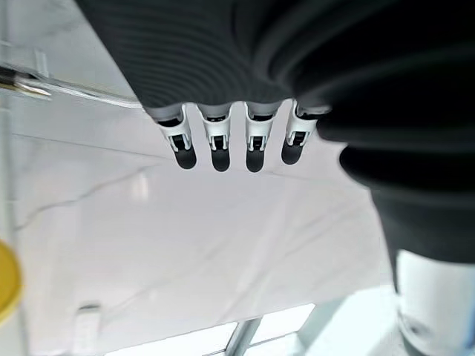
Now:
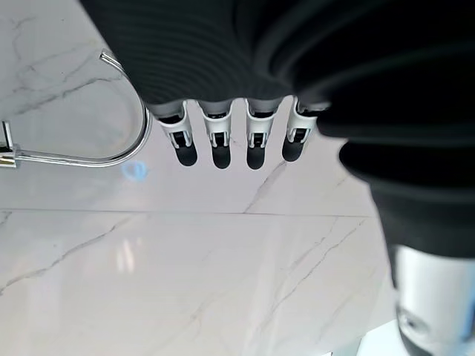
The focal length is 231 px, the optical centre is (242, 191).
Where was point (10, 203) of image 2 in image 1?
[41, 132]
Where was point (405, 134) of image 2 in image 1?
on the gripper
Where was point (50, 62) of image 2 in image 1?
out of view
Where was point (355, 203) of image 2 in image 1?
hidden
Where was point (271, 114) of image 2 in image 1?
on the gripper
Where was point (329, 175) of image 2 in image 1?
hidden
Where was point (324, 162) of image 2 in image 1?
hidden
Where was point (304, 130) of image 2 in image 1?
on the gripper
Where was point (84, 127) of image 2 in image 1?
hidden
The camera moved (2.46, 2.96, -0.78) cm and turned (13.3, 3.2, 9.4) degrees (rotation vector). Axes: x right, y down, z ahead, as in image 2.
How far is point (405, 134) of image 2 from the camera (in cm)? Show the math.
In image 1: it moves with the camera, so can't triangulate
Depth by eye ≈ 5.3 cm
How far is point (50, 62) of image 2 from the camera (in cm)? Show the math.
In image 1: out of view, so can't triangulate
Depth by eye ≈ 40.0 cm
